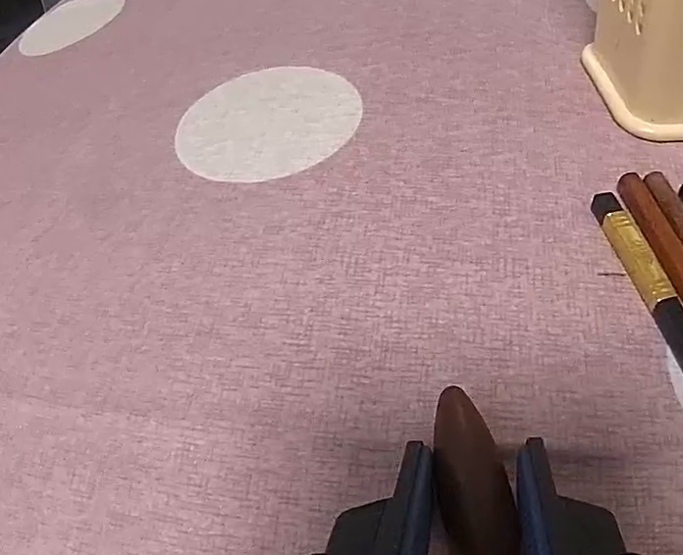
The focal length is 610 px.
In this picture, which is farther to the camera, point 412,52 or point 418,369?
point 412,52

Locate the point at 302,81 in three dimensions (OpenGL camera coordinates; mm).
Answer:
(-17, 76, -228)

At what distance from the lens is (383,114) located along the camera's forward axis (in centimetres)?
20.8

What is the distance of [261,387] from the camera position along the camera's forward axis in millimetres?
147

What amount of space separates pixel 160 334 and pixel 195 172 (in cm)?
6.6

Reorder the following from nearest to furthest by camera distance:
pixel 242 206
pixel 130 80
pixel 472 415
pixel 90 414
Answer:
pixel 472 415, pixel 90 414, pixel 242 206, pixel 130 80

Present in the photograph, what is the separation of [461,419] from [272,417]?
0.046m

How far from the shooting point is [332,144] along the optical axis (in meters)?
0.201

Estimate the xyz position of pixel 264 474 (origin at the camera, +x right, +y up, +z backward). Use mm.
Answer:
(-19, -44, -133)

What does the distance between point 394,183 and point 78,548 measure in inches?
5.41

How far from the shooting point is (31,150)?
232mm

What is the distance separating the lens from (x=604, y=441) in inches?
4.88

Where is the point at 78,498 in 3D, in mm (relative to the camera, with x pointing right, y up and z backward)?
(-69, -53, -135)

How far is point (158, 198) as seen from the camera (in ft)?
0.647

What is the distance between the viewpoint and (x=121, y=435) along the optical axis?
14.5cm

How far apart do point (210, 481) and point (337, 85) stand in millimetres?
152

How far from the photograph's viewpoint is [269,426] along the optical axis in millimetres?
140

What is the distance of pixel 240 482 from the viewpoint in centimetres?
13.3

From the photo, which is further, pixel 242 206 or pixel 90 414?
pixel 242 206

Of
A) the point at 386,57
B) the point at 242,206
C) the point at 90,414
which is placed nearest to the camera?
the point at 90,414

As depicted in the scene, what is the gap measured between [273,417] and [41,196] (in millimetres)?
137

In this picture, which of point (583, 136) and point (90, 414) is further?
point (583, 136)

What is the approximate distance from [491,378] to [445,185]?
0.068 meters
